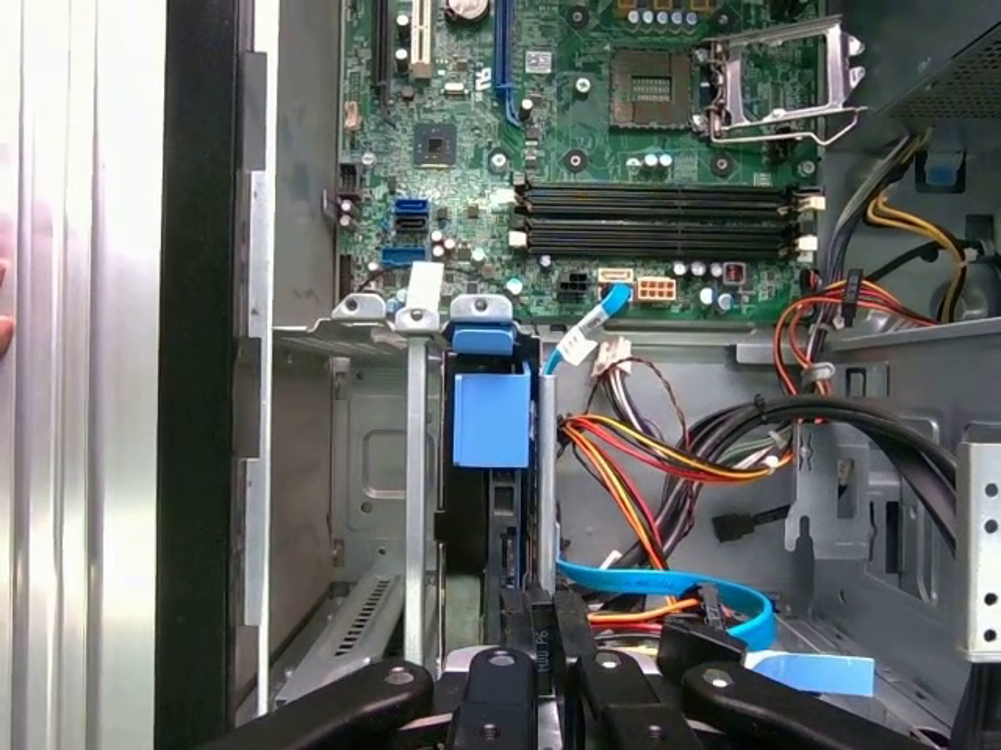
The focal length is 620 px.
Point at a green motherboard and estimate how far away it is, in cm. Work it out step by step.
Location: (454, 141)
Opposite edges: (340, 157), (817, 161)
Size in the image = sqrt((817 - 340)^2 + (161 - 157)^2) = 477 px
True size: about 24.5 cm
Depth = focal length * true size / size in the image = 620 * 24.5 / 477 = 31.8 cm
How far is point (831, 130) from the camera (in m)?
0.30
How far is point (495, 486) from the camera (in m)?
0.18
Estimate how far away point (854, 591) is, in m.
0.28
